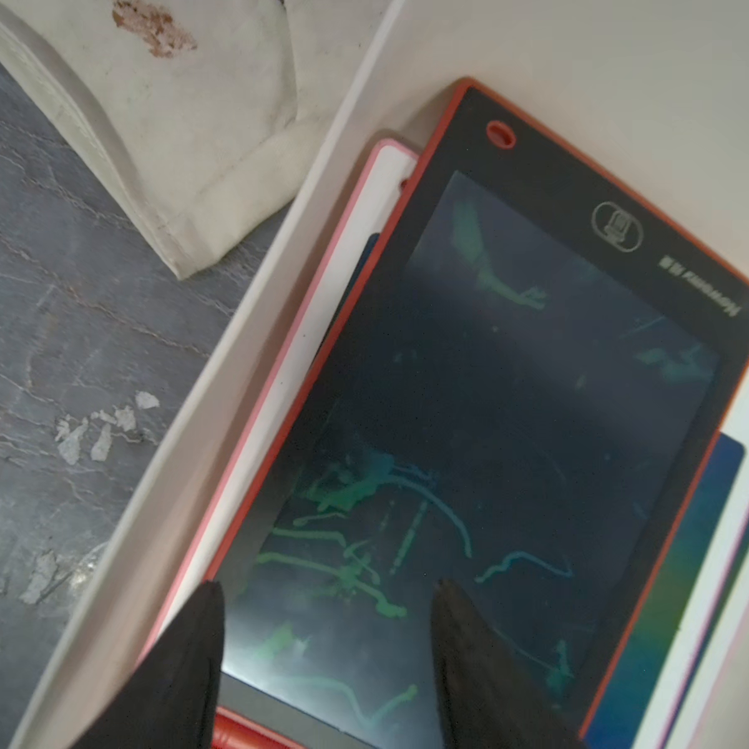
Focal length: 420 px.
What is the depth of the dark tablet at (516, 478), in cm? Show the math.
True span ~ 14.3 cm
Edge pixels: (309, 375), (664, 553)
Apparent span = sqrt((664 - 309)**2 + (553 - 375)**2) = 397 px
Distance from the camera = focal length * true span / apparent span = 420 * 14.3 / 397 = 15.1 cm
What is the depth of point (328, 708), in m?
0.138
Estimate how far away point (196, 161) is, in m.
0.148
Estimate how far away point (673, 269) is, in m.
0.152
